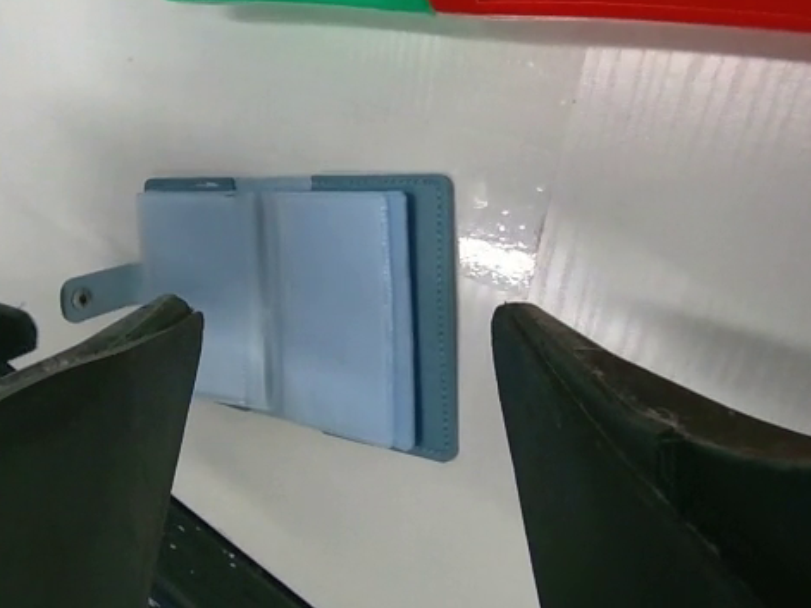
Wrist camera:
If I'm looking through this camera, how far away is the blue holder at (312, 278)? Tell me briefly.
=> 0.263 m from the camera.
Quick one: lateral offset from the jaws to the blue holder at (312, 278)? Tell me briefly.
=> Just about 0.014 m to the left.
